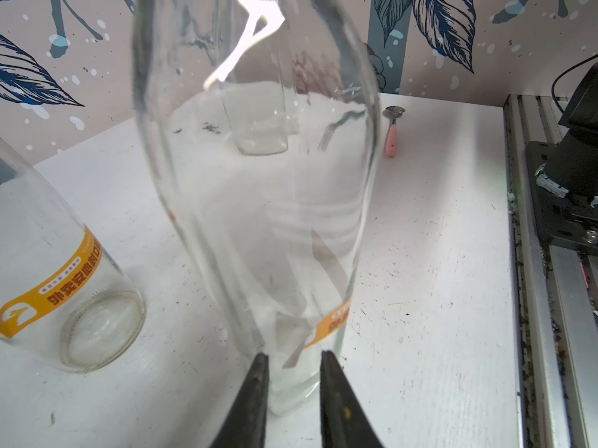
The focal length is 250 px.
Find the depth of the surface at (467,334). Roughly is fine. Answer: approx. 21 cm
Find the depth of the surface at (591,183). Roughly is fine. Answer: approx. 28 cm
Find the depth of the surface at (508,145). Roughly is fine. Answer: approx. 41 cm
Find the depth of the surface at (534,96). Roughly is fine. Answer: approx. 51 cm
